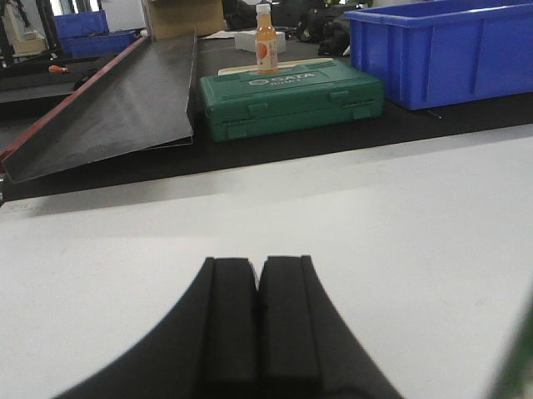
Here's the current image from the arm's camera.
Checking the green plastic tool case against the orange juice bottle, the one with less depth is the green plastic tool case.
